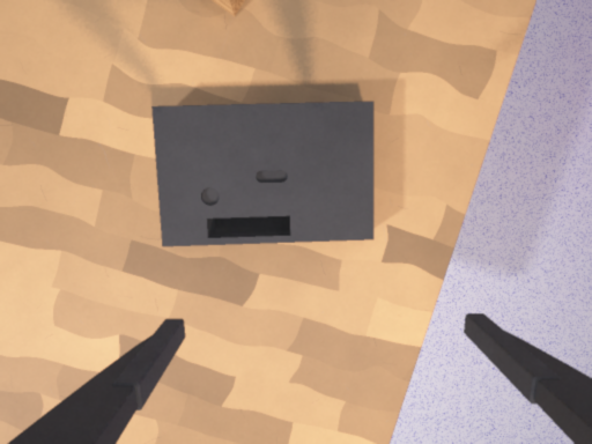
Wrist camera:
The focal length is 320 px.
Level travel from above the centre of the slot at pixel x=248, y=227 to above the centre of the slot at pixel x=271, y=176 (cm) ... 5cm
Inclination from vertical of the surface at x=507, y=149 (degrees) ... 90 deg
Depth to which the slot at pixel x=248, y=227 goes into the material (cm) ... 3cm
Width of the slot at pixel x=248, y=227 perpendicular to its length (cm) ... 2cm
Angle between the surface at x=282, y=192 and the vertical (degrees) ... 90 deg
